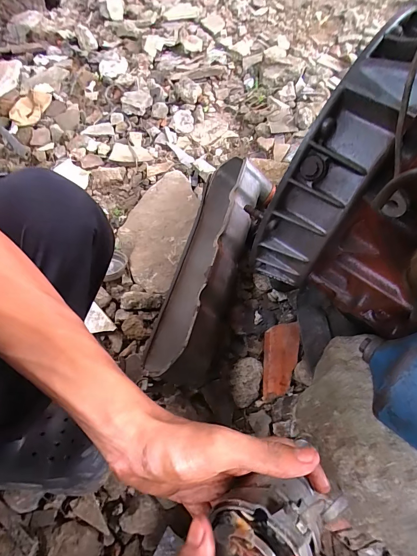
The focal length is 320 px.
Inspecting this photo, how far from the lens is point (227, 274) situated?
568 millimetres

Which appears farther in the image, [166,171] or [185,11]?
[185,11]

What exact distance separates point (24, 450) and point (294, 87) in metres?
1.006

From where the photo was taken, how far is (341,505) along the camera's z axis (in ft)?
0.583

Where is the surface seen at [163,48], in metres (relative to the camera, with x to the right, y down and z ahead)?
(-0.143, -0.726, 1.019)

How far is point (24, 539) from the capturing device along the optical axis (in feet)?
1.610

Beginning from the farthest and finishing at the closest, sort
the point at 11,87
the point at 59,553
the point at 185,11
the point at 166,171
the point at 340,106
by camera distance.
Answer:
the point at 185,11 → the point at 11,87 → the point at 166,171 → the point at 59,553 → the point at 340,106

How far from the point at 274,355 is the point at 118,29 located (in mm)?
1152

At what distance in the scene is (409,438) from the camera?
0.277 metres

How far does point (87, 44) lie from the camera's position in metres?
1.067

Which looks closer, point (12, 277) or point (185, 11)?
point (12, 277)

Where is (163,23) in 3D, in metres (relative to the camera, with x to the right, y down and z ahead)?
(-0.151, -0.851, 1.079)

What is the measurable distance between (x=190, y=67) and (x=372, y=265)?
0.916 m

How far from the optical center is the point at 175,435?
0.199 meters

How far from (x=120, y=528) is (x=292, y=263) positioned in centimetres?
48.1

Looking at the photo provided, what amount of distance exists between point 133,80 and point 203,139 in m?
0.325

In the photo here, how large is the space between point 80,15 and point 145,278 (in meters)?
1.064

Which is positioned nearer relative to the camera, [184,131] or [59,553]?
[59,553]

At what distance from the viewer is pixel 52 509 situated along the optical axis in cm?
50.8

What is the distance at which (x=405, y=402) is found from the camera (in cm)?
26.7

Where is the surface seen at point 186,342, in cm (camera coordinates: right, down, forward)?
(-3.2, 9.6, 48.0)

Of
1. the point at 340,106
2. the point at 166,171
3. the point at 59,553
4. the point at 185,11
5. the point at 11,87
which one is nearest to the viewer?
the point at 340,106

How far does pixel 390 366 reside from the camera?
0.937 feet
